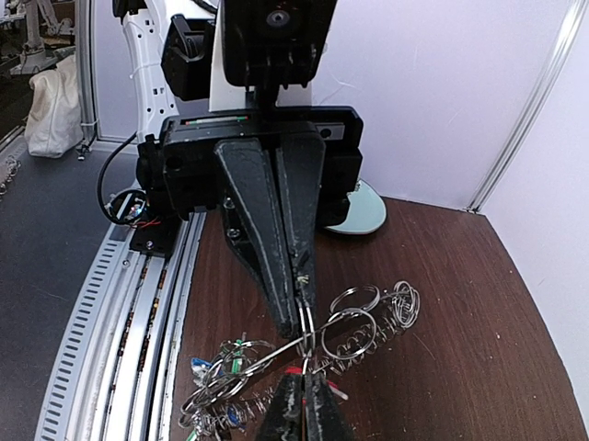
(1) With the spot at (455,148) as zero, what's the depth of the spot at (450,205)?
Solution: The spot at (450,205) sits 12.5 centimeters further back.
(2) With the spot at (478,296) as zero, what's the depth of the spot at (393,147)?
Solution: The spot at (393,147) sits 16.2 centimeters further back.
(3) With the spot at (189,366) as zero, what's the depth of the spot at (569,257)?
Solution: The spot at (569,257) sits 15.2 centimeters further back.
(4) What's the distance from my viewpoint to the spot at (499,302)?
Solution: It's roughly 52.1 centimeters from the lens.
